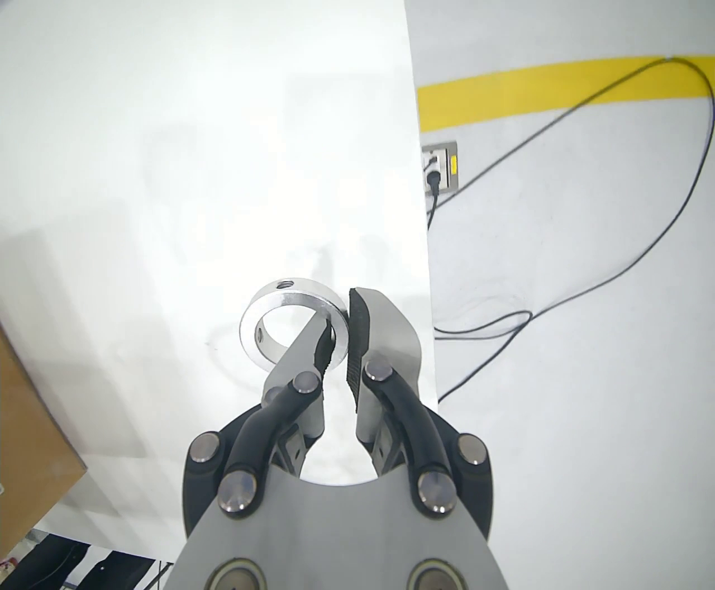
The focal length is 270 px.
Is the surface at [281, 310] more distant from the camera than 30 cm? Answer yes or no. No.
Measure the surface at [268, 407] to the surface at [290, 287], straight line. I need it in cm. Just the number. 5.3
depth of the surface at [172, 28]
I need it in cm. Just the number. 12.2
